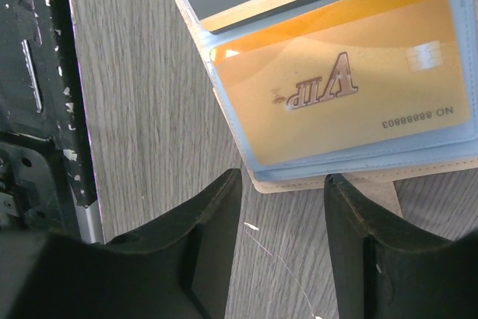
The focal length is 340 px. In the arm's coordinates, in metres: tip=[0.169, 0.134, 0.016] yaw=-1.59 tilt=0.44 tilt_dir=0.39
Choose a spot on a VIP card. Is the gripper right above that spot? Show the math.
VIP card: at (342, 79)
Where the gripper would land: (280, 176)
Gap right in the picture ~ 0.024 m
Gap up in the picture ~ 0.047 m
Picture right, in the arm's axes = (cos(yaw), sin(yaw)) = (cos(-1.59), sin(-1.59)) = (-0.019, -1.000)
Picture up, in the arm's axes = (-sin(yaw), cos(yaw)) = (1.000, -0.019)
Move = gap right * picture right + gap up * picture up = 0.024 * (-0.019, -1.000) + 0.047 * (1.000, -0.019) = (0.047, -0.025) m
Goal = tip + move = (0.169, 0.134) + (0.047, -0.025) = (0.216, 0.109) m
Distance to move = sqrt(0.047**2 + (-0.025)**2) = 0.053 m
Lined up (within 0.02 m)? 0.053 >= 0.02, so no
